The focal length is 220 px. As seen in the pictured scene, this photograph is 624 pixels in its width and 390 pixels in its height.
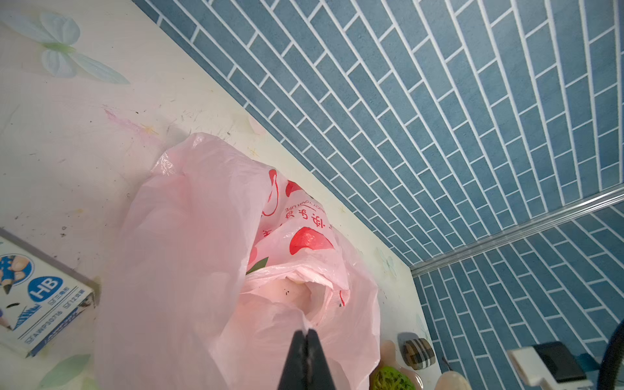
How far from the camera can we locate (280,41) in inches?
18.19

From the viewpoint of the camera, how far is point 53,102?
0.240 m

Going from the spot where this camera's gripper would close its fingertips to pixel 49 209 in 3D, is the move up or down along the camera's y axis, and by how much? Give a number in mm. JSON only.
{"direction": "up", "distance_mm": 51}

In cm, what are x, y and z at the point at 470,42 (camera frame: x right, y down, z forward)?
(32.7, -30.9, 43.4)

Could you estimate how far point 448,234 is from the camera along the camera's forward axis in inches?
32.04

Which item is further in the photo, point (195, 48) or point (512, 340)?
point (512, 340)

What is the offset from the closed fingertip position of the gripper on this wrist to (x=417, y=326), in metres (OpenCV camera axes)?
(0.360, 0.301, 0.606)

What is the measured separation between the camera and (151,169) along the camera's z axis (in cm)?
28.5

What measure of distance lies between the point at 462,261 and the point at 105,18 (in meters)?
1.180

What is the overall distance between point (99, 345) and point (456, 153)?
0.756 metres

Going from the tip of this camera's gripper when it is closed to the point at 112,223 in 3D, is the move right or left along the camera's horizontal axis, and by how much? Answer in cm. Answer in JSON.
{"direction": "left", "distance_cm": 20.1}

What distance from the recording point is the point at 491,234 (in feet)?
2.615

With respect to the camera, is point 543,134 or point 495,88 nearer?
point 495,88

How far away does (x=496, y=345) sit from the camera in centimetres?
67.5

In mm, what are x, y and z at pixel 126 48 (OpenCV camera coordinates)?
(-286, -240, 350)

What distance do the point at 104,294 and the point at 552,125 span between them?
0.879m

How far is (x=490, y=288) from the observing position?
2.504ft

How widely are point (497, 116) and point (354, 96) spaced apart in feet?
1.132

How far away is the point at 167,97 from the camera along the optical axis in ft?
1.202

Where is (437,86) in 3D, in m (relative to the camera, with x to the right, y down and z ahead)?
(0.298, -0.258, 0.491)

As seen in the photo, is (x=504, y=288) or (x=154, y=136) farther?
(x=504, y=288)

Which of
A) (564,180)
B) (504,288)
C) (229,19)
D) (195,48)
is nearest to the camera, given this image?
(229,19)

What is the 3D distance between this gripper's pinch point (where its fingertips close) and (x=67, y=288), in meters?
0.204

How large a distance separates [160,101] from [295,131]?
31.6 centimetres

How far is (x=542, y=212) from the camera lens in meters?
0.711

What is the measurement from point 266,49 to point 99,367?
0.539 m

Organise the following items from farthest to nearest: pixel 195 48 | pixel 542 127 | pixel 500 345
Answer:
pixel 500 345 → pixel 542 127 → pixel 195 48
